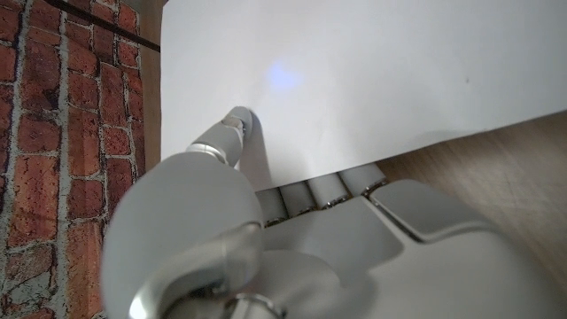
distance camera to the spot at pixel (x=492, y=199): 0.120 metres
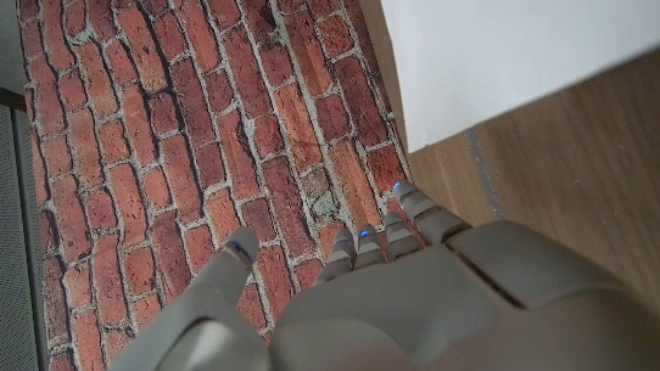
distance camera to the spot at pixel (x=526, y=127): 0.189 metres
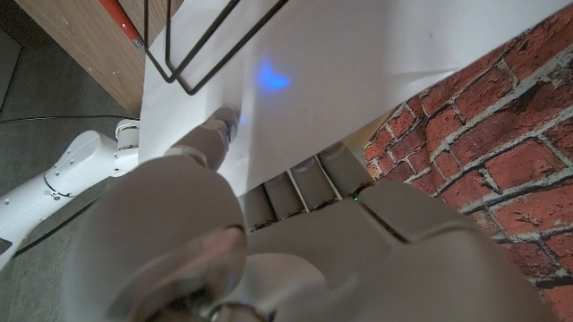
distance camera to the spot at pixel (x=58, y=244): 0.720 metres
